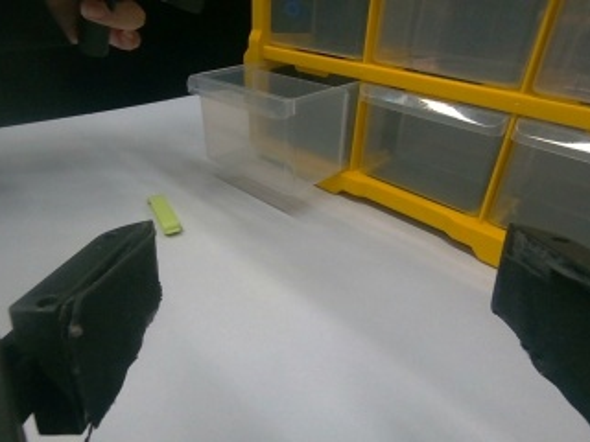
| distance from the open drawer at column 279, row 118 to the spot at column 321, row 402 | 18.6 centimeters |
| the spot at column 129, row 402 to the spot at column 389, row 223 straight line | 23.6 centimeters |
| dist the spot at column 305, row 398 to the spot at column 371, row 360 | 4.4 centimeters |
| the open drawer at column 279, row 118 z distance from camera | 28.5 centimeters |
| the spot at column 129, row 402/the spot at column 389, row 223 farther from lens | The spot at column 389, row 223 |
